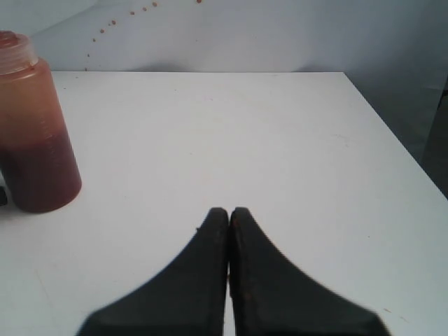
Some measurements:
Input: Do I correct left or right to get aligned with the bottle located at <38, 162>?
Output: left
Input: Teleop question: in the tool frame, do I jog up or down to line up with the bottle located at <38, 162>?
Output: down
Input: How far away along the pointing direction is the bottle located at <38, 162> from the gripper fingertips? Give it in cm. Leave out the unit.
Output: 22.0
